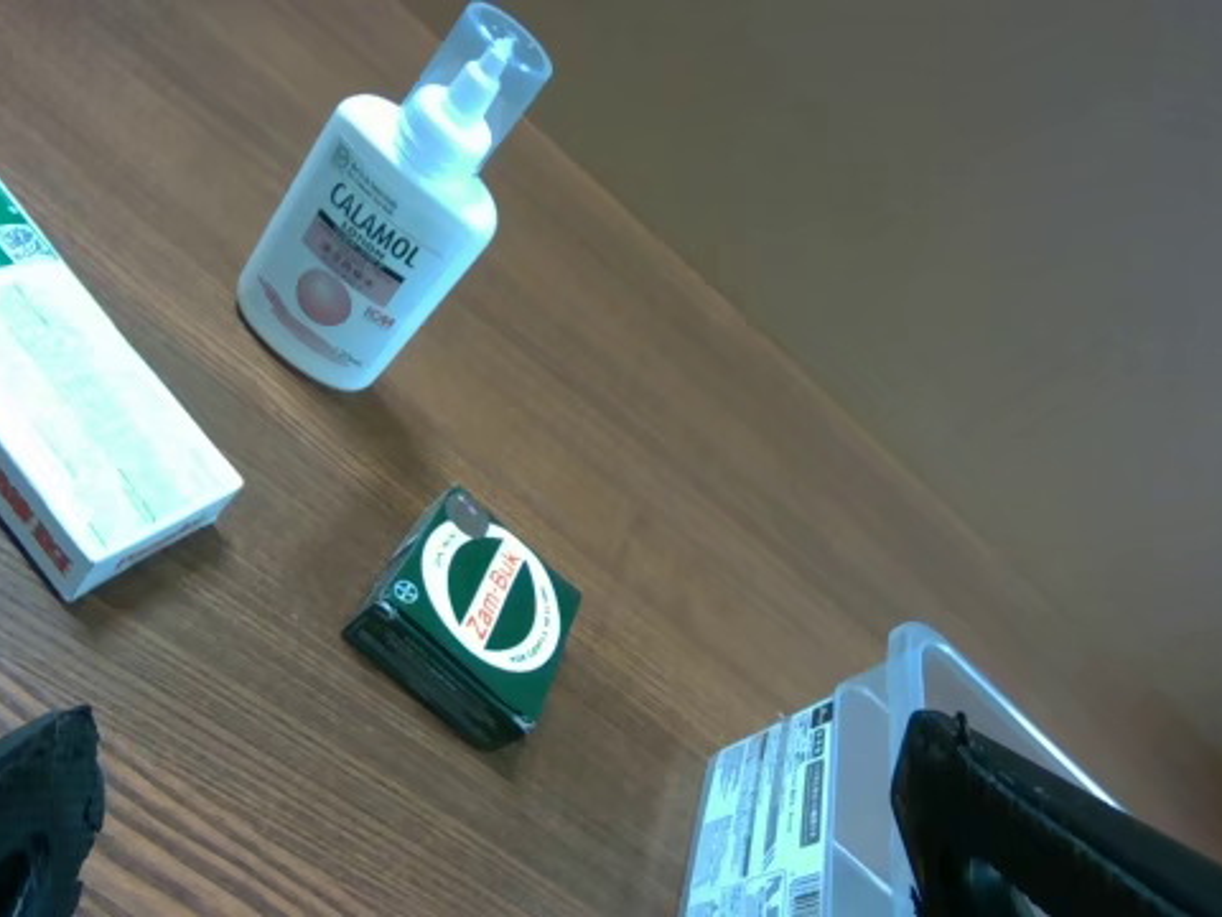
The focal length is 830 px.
1. If the camera pans left, will the bottle located at <380, 230> drift toward the middle of the frame?
yes
2. Should the operator aim the camera further right or left to push the bottle located at <380, 230> out of the frame sooner?
right
